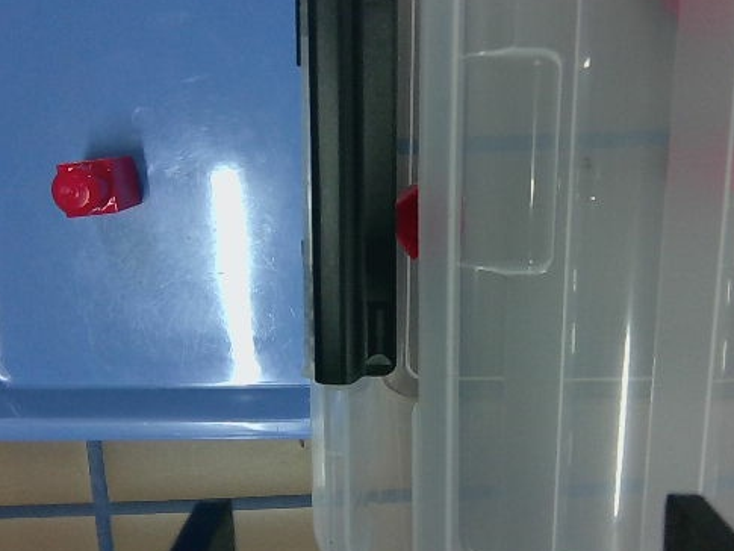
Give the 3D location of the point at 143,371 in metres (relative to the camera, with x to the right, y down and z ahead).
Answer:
(-0.145, 0.062, 0.460)

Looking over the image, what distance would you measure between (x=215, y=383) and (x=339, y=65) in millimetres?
267

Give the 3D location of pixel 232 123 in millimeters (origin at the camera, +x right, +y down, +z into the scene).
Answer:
(-80, -91, 419)

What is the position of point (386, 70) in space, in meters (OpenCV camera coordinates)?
(0.008, -0.078, 0.265)

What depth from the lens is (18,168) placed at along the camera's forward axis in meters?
0.428

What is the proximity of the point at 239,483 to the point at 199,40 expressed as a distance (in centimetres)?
28.4

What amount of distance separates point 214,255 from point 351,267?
18.9 cm

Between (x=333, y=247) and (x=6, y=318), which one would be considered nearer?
(x=333, y=247)

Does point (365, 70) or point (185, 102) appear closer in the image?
point (365, 70)

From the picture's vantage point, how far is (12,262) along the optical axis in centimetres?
44.4

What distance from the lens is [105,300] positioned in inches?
17.59

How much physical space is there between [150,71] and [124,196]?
74mm

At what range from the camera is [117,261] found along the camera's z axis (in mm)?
441

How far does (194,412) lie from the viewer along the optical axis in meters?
0.455

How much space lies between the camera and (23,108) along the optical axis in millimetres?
418

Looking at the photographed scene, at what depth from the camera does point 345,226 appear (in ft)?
0.886

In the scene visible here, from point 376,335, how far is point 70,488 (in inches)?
12.23

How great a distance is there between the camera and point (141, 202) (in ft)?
1.427

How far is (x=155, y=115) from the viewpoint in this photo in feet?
1.376

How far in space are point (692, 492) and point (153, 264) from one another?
32.7 cm
